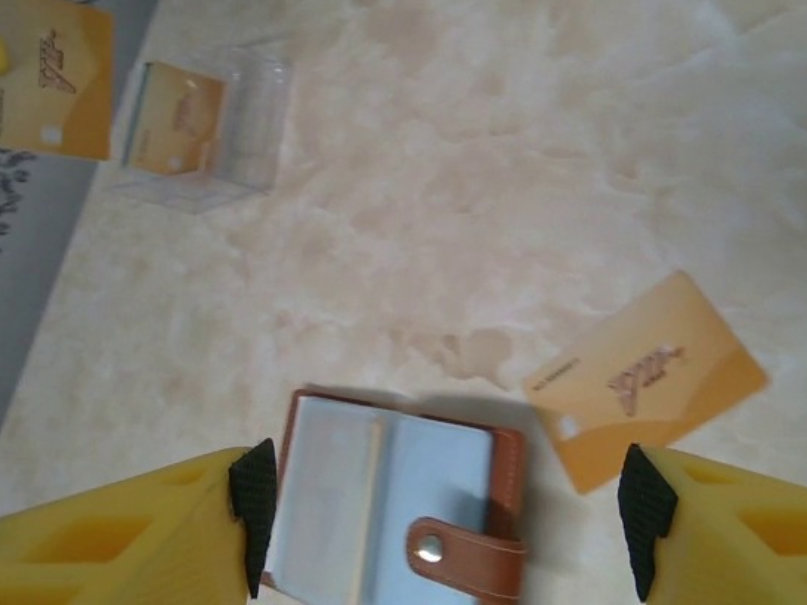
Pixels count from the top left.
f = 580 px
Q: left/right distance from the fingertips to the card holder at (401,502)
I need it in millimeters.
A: Left 19mm.
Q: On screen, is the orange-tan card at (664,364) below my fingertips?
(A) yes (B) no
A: (B) no
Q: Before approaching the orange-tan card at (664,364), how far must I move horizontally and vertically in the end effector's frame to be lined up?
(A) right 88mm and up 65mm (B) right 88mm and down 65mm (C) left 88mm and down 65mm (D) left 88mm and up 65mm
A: (B) right 88mm and down 65mm
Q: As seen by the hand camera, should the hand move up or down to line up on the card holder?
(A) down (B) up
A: (A) down
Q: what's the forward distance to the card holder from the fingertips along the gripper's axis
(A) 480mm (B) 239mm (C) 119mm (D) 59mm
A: (C) 119mm
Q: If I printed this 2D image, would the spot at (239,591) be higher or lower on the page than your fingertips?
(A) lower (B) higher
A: (A) lower
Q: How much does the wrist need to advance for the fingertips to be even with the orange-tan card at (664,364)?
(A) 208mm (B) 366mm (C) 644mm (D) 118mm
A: (D) 118mm
